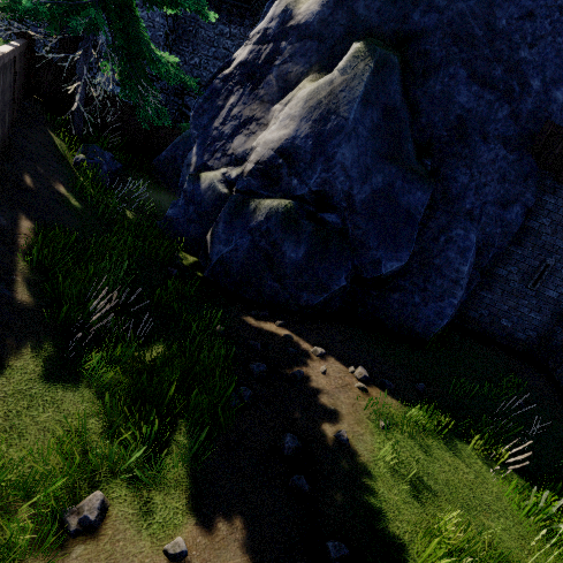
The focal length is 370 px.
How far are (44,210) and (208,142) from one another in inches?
189

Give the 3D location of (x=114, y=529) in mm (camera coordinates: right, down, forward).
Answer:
(-1581, 2362, 3545)

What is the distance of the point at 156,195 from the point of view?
482 inches

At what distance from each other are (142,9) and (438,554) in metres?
27.3

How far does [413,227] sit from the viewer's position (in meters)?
8.62

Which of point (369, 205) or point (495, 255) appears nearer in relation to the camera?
point (369, 205)

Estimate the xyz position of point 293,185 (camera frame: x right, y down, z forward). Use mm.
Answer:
(278, -2101, 8158)

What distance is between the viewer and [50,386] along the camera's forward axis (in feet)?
14.8

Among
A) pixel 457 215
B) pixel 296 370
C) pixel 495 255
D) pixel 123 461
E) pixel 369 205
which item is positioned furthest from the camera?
pixel 495 255

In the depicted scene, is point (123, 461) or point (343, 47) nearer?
point (123, 461)

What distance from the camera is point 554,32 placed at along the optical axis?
894 centimetres

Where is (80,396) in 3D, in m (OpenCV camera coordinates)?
(-2.44, 1.40, 4.59)

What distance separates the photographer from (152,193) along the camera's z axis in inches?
497

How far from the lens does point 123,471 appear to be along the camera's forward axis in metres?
4.06

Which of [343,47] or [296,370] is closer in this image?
[296,370]

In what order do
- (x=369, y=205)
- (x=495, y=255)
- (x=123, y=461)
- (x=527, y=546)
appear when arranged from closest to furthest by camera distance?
(x=123, y=461) < (x=527, y=546) < (x=369, y=205) < (x=495, y=255)

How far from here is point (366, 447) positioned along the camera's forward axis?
17.3ft

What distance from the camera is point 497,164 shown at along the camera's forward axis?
9077mm

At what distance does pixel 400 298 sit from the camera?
9031 mm

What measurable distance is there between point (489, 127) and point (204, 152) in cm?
737

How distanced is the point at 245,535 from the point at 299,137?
296 inches

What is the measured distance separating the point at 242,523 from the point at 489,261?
934cm

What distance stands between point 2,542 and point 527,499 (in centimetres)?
655
